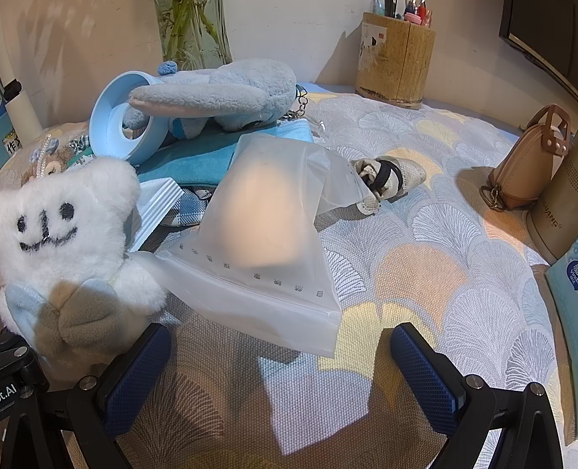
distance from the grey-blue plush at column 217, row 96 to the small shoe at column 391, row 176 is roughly 10.4 cm
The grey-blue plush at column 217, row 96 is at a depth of 12.0 cm.
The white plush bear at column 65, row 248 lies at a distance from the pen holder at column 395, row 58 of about 33.0 cm.
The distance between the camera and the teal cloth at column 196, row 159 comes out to 14.7 cm.
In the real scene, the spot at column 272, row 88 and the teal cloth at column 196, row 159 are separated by 6.8 cm, point to point.
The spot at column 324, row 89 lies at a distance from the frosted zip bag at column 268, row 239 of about 30.5 cm.
